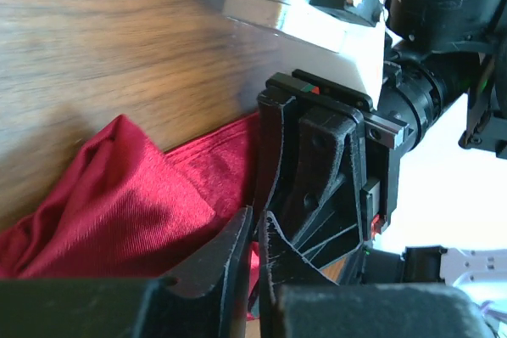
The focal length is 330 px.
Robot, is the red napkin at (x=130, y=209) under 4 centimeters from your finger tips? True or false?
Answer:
false
